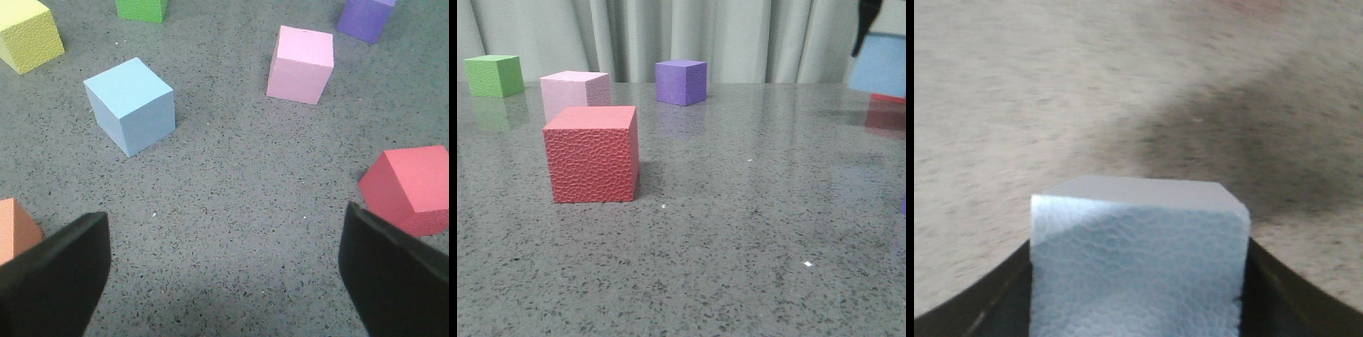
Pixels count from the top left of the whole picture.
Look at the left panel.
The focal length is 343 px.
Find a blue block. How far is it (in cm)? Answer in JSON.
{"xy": [130, 106], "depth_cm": 31.1}
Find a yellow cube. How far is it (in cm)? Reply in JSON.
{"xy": [27, 34], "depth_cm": 38.1}
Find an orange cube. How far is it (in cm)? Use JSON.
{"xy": [15, 230], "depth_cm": 24.0}
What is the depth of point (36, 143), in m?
0.351
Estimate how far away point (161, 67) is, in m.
0.434
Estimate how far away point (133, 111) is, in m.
0.309
